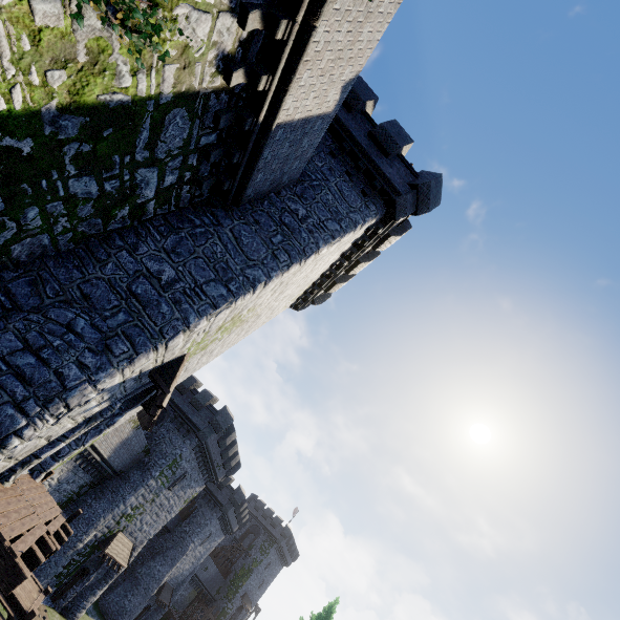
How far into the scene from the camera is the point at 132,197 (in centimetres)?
747

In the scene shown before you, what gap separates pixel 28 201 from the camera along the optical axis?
5805mm

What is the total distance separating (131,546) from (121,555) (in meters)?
1.57

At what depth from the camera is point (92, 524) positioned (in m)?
24.5

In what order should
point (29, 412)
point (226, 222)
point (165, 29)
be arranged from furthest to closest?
point (226, 222) → point (29, 412) → point (165, 29)

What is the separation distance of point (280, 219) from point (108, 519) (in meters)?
27.8

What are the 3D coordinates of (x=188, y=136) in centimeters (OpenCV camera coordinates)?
(-256, -366, 697)

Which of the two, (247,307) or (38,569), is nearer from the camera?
(247,307)

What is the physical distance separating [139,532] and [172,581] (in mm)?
18867

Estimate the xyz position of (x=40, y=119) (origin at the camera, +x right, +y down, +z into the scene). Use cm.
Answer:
(-386, -274, 474)

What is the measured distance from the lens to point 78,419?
8.37m

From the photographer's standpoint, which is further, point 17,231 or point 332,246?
point 332,246

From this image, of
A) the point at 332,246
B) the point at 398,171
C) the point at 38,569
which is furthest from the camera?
the point at 38,569

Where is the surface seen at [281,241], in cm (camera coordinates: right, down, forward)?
(-88, -214, 1033)

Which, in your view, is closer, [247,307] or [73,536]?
[247,307]

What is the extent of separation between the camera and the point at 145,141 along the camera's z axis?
20.7ft

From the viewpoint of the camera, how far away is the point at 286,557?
6811 cm

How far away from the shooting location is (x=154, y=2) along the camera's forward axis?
4.40 metres

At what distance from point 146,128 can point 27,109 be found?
1870mm

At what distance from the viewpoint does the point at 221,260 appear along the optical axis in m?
9.15

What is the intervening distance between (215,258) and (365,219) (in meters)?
6.23

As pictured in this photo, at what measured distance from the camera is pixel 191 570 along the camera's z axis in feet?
150

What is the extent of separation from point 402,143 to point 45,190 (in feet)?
42.0
